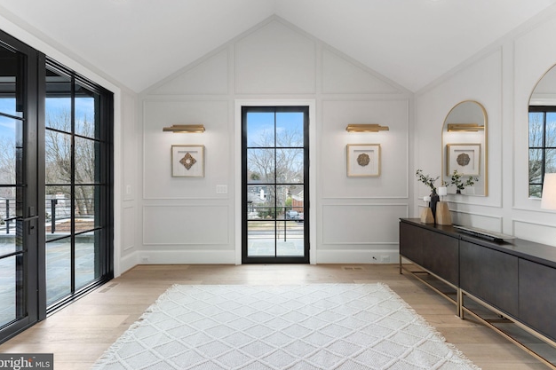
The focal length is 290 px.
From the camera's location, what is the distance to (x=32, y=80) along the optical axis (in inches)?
90.7

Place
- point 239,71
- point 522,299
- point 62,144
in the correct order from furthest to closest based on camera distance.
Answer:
1. point 239,71
2. point 62,144
3. point 522,299

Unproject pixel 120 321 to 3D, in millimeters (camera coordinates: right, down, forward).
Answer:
(-1312, 1137, 2412)

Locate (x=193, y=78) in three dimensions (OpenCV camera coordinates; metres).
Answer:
(-1.18, -1.48, 4.03)

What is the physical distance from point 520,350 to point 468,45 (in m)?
2.64

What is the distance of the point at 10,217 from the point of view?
215 centimetres

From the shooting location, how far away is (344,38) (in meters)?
3.70

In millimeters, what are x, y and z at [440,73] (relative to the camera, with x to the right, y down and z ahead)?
(1899, -1305, 3390)

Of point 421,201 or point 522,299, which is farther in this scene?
point 421,201

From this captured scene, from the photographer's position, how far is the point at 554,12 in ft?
6.85

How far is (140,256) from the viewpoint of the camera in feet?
13.2

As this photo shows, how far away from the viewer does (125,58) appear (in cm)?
324

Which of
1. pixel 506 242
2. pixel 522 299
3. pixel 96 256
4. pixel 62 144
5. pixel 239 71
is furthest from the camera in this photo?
pixel 239 71

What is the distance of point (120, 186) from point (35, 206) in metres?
1.27

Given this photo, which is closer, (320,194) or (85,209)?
(85,209)

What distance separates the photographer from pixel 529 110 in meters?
2.29

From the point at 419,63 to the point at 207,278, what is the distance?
11.8 ft

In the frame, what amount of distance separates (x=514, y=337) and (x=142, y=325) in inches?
112

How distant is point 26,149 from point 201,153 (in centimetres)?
195

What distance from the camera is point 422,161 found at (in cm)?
388

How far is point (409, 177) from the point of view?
404 cm

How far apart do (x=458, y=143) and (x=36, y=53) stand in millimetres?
4027

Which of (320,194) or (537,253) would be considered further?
(320,194)
